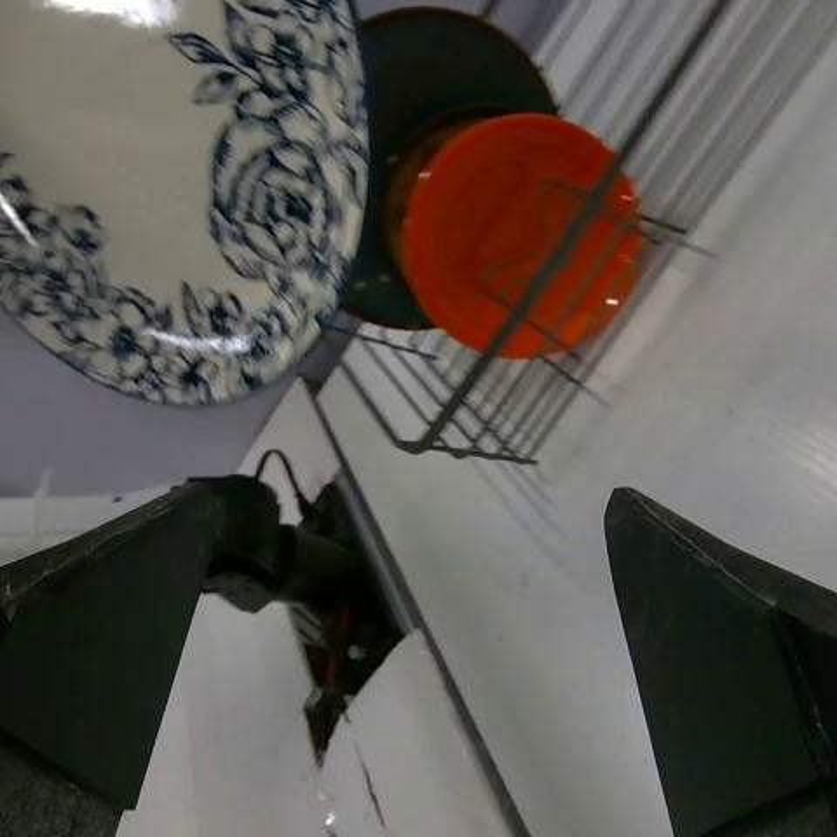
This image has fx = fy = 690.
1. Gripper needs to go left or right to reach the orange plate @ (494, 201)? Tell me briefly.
For the orange plate @ (494, 201), it's right.
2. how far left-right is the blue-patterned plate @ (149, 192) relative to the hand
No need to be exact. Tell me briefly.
It comes to 0.10 m to the left.
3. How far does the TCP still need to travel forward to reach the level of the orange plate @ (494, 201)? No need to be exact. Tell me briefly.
0.29 m forward.
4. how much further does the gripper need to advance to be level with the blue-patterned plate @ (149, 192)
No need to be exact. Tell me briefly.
The blue-patterned plate @ (149, 192): 0.14 m.
